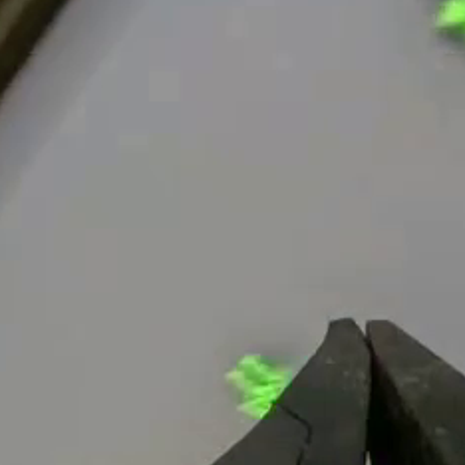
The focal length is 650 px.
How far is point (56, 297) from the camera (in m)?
0.240
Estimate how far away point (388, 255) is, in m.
0.225
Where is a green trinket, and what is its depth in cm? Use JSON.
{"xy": [259, 384], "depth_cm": 22.4}
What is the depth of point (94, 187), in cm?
24.3
